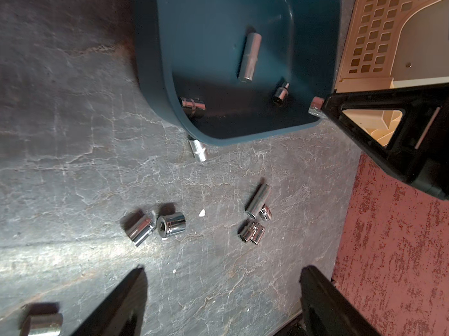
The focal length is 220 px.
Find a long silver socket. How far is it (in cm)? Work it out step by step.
Pixel: (252, 40)
Endpoints: (244, 82), (255, 32)
Size in pixels = √((255 − 244)² + (82 − 32)²) = 51 px
True size ≈ 5.2 cm
Depth = focal length × true size / size in pixels = 220 × 5.2 / 51 = 22.4 cm
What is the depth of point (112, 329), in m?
0.07
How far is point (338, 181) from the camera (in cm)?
57.3
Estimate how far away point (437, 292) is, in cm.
57.0
